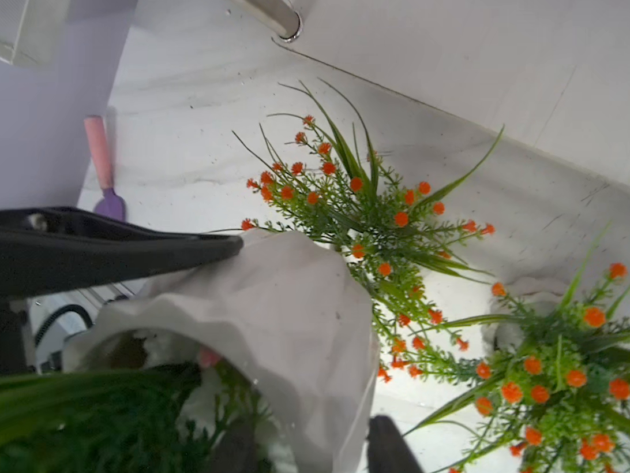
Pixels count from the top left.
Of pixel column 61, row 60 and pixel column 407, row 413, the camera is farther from pixel column 61, row 60.
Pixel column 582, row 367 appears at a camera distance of 20.6 centimetres.
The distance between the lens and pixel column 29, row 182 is 59.4 centimetres.
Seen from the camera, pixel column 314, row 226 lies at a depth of 28.2 centimetres.
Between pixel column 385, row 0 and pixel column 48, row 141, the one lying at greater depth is pixel column 48, row 141.
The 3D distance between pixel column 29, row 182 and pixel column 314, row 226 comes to 54.9 centimetres.
